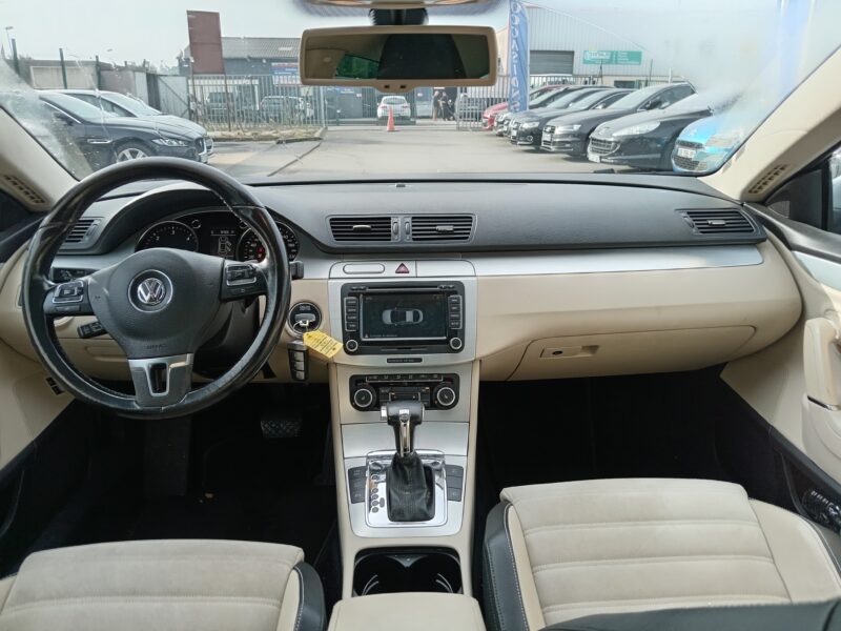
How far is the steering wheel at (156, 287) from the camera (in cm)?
88.8
